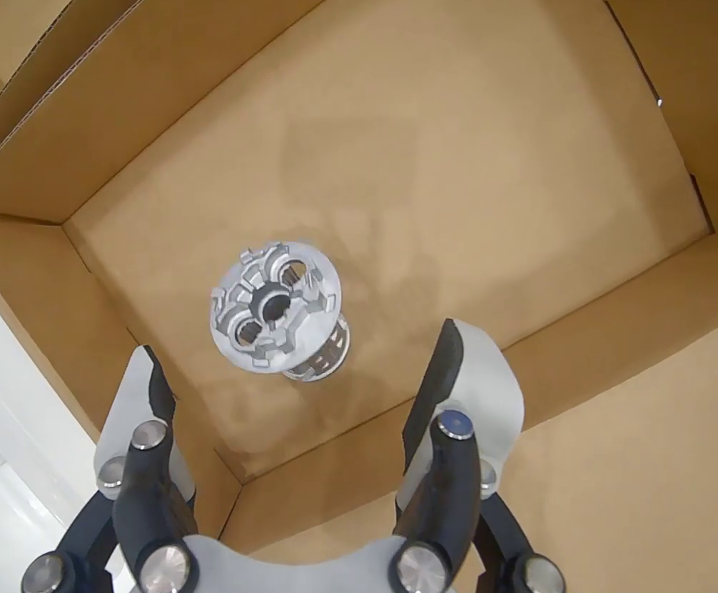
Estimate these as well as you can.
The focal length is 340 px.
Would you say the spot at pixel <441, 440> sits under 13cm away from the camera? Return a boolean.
True

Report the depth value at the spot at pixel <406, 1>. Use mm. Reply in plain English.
The depth of the spot at pixel <406, 1> is 177mm.

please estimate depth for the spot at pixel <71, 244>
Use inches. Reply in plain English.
Along the camera's viewing axis, the spot at pixel <71, 244> is 7.1in out.

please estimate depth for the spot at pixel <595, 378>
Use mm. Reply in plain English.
In this image, the depth of the spot at pixel <595, 378> is roughly 151mm.

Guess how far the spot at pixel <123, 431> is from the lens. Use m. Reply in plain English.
Measured from the camera, the spot at pixel <123, 431> is 0.081m away.

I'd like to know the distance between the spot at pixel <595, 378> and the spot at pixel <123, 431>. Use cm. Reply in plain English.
The straight-line distance between the spot at pixel <595, 378> and the spot at pixel <123, 431> is 17.5cm.

